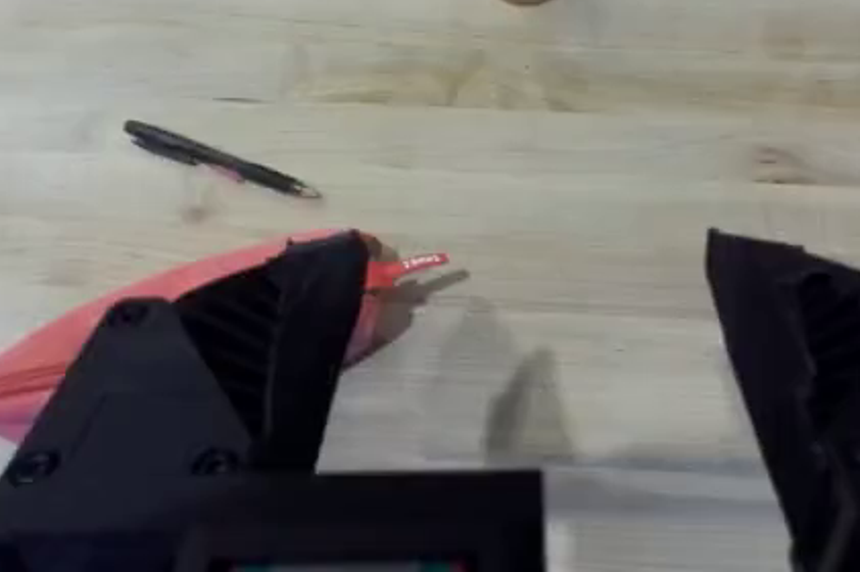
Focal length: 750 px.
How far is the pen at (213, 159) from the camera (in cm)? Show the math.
True span ~ 14.2 cm
Edges: (125, 130), (319, 195)
Apparent span = sqrt((319 - 125)**2 + (195 - 130)**2) = 205 px
Depth = focal length * true span / apparent span = 750 * 14.2 / 205 = 52.0 cm
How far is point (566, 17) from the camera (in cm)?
53.3
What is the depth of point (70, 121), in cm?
51.7
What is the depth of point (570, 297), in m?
0.465
